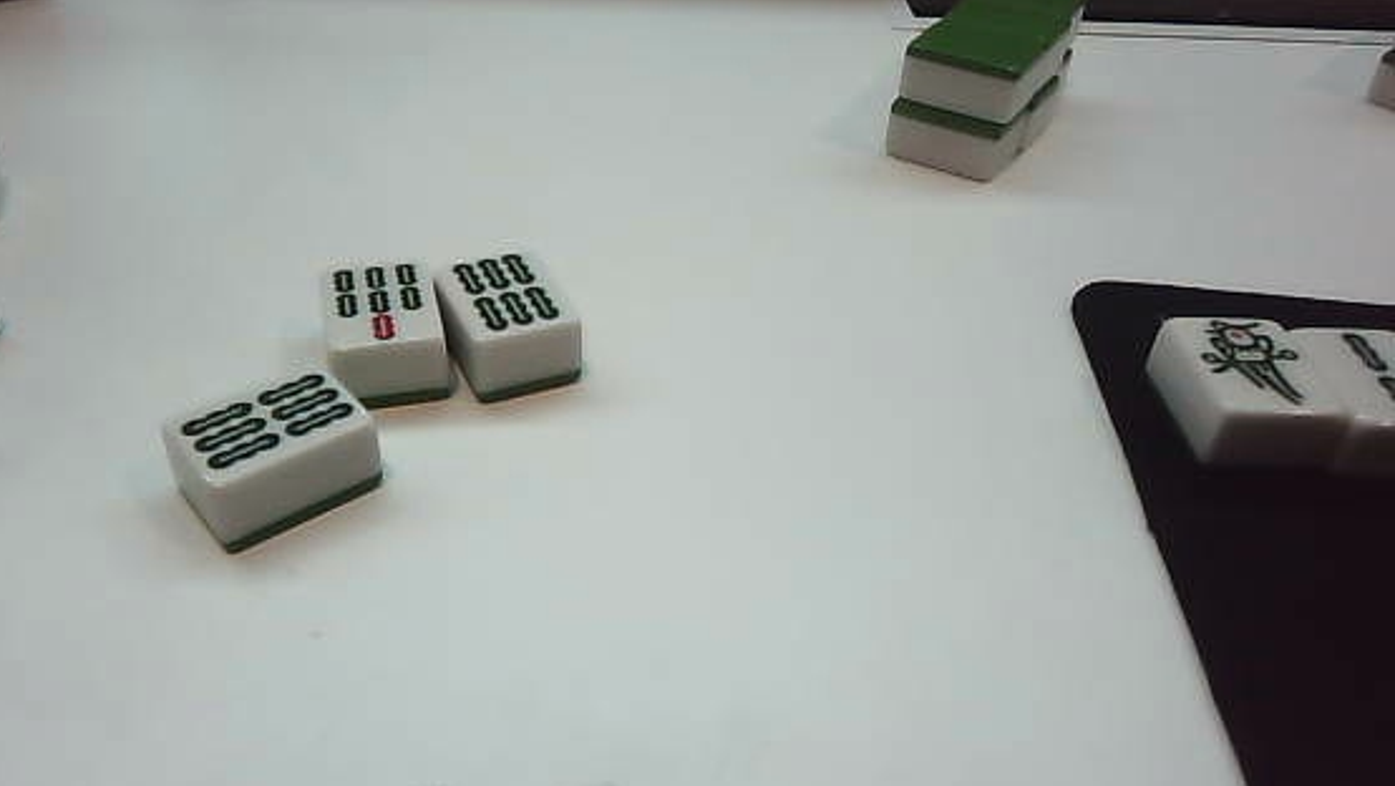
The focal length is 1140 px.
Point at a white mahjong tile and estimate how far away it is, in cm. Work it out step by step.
Pixel: (273, 454)
Endpoints: (185, 493), (363, 410)
Size in the image = sqrt((363 - 185)**2 + (493 - 410)**2) = 196 px
Physical size ~ 4.7 cm
Depth = focal length * physical size / size in the image = 1140 * 4.7 / 196 = 27.3 cm
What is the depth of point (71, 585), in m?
0.275
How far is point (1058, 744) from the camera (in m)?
0.242
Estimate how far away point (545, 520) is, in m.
0.294
